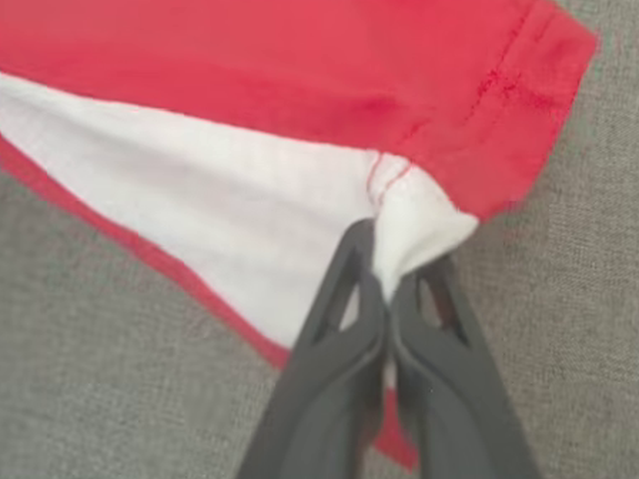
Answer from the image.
Give me the range from the camera to point (519, 342). Use a full sentence.
=> From the lens, point (519, 342) is about 19.1 cm away.
Point (218, 359) closer than 12 cm to the lens?
=> No
How far does the camera sit from point (74, 99)? Use a full sentence.
=> Point (74, 99) sits 18.1 cm from the camera.
Give me the depth of point (228, 37). Use a full sentence.
=> Point (228, 37) appears at a camera distance of 18.3 cm.
